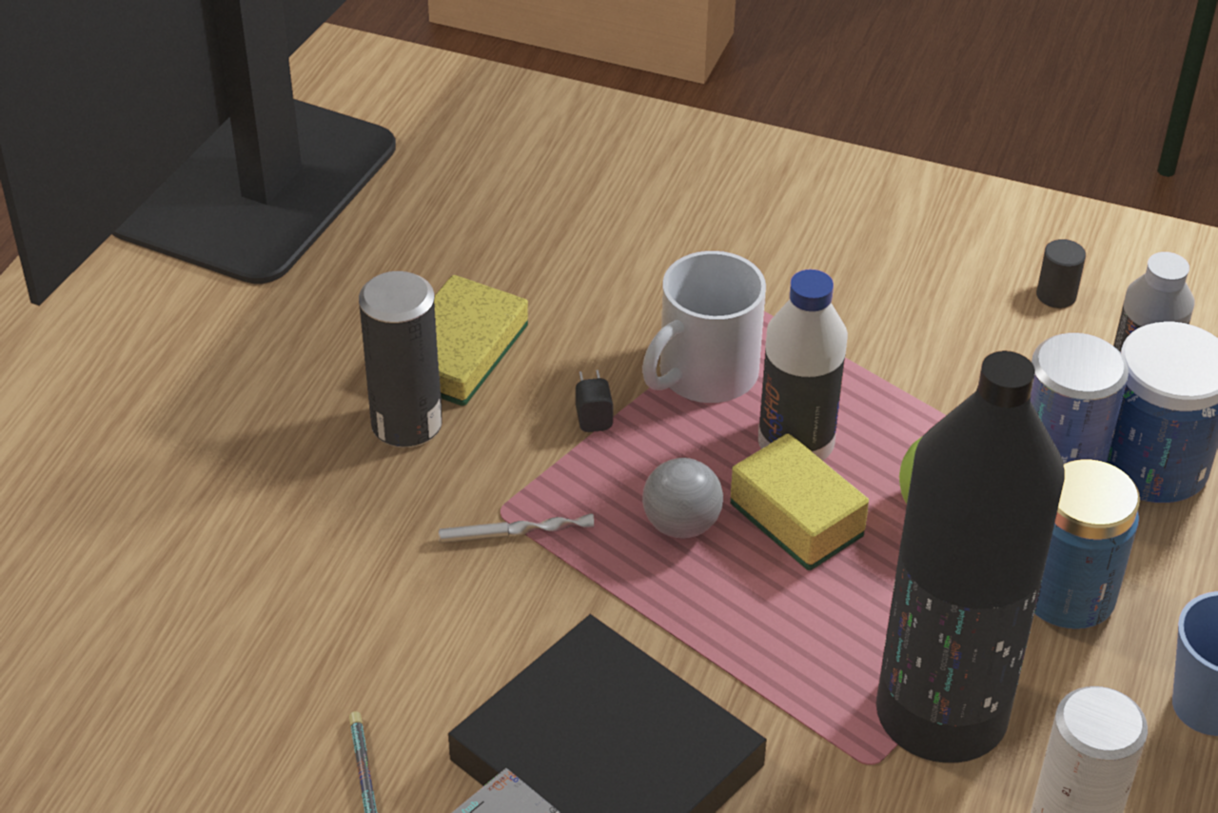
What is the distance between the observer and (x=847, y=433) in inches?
62.71

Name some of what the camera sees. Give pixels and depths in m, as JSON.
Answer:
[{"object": "box", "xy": [608, 732], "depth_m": 1.360}, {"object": "ball", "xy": [682, 498], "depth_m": 1.477}]

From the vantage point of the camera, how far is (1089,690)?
49.49 inches

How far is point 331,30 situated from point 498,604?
2.320ft

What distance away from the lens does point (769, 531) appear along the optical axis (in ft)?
4.97

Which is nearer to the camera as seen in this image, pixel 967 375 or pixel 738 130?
pixel 967 375

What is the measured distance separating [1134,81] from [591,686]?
7.910ft

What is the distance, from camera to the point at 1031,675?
4.706 ft

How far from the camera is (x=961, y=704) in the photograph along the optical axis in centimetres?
133.7

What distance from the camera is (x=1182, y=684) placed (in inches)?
54.50

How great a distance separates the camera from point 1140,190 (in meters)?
3.31

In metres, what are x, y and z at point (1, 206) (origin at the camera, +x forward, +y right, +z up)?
(3.260, -0.929, 0.306)

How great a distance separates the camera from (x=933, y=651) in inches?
51.55

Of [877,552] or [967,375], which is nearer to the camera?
[877,552]

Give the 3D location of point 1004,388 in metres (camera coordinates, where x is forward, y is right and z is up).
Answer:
(1.184, 0.220, 0.010)

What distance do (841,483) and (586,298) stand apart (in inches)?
11.93

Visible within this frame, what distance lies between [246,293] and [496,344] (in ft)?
0.72

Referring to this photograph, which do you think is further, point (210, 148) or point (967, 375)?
point (210, 148)
